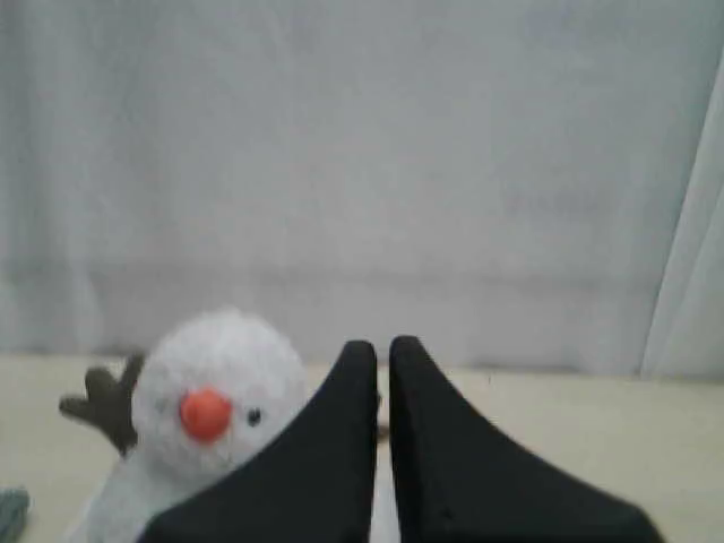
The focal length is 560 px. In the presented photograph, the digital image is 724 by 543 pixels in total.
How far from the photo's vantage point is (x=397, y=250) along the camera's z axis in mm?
708

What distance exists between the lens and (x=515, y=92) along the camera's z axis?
641 mm

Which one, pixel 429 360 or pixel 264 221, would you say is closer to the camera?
pixel 429 360

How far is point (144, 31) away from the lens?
23.98 inches

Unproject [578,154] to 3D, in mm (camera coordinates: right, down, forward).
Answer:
(257, -113, 663)

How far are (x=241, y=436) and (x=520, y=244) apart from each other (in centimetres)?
47.9

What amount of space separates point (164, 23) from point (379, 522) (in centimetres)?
53.6

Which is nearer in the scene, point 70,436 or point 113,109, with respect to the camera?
point 70,436

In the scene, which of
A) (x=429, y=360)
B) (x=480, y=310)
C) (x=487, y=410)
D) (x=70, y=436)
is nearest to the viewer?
(x=429, y=360)

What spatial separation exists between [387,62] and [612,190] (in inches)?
12.19

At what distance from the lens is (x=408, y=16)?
61.1cm

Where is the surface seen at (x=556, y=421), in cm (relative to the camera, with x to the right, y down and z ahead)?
(21.0, 18.5, 60.5)

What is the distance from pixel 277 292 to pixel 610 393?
0.428 meters

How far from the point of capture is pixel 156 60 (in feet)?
2.039

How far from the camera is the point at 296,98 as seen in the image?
0.645 meters

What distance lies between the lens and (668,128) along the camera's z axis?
651mm

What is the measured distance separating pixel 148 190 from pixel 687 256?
66.1 cm

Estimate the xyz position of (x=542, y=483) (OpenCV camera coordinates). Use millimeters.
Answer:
(20, 26, 63)

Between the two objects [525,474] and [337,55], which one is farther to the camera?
[337,55]

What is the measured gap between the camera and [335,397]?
8.9 cm

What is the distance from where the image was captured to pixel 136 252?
710mm

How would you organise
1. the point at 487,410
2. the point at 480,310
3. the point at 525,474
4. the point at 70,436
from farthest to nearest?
the point at 480,310 > the point at 487,410 > the point at 70,436 > the point at 525,474

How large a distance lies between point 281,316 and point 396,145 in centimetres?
27.0
